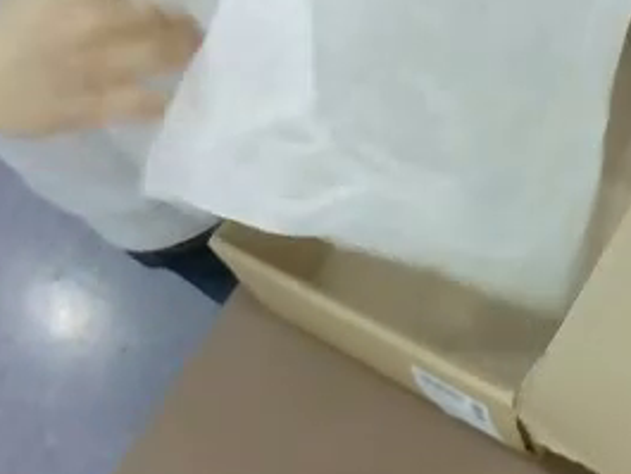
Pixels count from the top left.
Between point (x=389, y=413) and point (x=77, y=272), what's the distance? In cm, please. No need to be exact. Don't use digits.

one hundred fifty-four centimetres

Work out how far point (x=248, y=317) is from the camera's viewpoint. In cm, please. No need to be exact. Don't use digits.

sixty-three centimetres

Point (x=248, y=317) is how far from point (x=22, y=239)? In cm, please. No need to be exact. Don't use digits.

one hundred sixty-one centimetres

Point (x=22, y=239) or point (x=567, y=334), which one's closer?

point (x=567, y=334)

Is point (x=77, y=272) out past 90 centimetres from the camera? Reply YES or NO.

YES

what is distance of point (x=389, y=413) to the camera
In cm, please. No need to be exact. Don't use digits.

fifty-six centimetres

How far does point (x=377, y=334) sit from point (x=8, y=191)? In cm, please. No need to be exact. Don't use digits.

one hundred ninety-three centimetres

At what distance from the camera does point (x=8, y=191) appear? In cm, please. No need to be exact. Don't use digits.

two hundred eighteen centimetres

